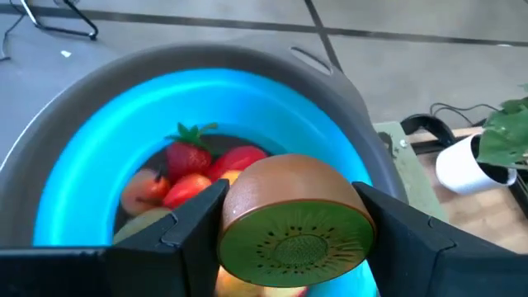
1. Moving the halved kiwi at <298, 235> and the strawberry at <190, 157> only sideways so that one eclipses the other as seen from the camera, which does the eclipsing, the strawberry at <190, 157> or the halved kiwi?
the halved kiwi
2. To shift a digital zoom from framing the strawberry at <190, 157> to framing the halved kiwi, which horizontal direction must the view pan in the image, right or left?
right
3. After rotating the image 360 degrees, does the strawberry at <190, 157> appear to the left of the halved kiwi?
yes
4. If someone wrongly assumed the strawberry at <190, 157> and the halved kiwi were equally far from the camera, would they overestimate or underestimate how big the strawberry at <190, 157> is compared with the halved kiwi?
underestimate
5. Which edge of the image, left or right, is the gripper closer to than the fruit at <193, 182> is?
right
